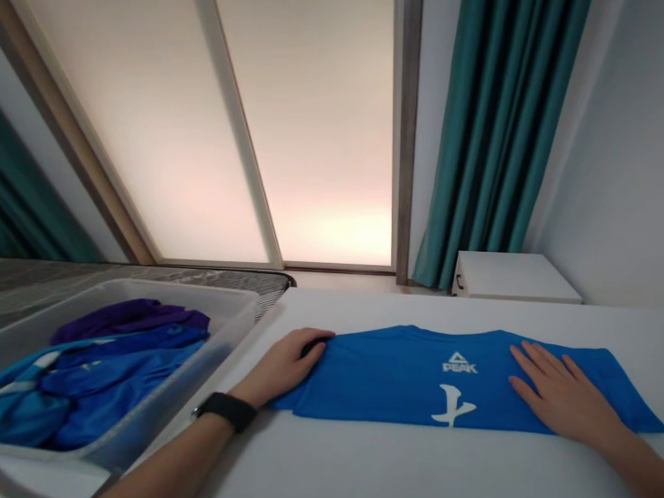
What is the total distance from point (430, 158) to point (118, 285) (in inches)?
44.89

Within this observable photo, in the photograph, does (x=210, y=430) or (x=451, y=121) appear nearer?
(x=210, y=430)

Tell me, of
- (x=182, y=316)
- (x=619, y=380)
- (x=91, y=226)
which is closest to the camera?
(x=619, y=380)

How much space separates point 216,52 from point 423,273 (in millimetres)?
1651

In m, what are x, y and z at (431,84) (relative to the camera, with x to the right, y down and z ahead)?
(0.377, -0.847, 1.016)

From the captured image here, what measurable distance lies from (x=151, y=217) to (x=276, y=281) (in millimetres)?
1488

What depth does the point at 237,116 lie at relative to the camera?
1482 millimetres

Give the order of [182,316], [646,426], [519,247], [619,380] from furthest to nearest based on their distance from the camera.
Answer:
1. [519,247]
2. [182,316]
3. [619,380]
4. [646,426]

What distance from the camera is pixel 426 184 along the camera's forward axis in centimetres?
128.0

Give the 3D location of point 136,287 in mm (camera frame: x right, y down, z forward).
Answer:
(-361, 93, 696)

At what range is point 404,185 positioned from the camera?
139.5cm

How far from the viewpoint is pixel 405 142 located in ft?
4.070

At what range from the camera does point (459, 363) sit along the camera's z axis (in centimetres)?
43.0

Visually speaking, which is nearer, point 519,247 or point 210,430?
point 210,430

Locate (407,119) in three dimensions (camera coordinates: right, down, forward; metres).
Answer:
(0.317, -0.739, 1.170)

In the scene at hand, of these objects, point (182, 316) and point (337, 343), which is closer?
point (337, 343)

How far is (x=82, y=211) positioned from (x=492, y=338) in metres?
2.617

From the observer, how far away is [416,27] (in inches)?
37.39

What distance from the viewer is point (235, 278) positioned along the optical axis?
115.6 cm

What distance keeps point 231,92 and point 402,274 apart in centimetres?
149.5

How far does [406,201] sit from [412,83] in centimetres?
66.9

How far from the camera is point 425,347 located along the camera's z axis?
47.4 centimetres

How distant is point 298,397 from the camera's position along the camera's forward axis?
428 mm
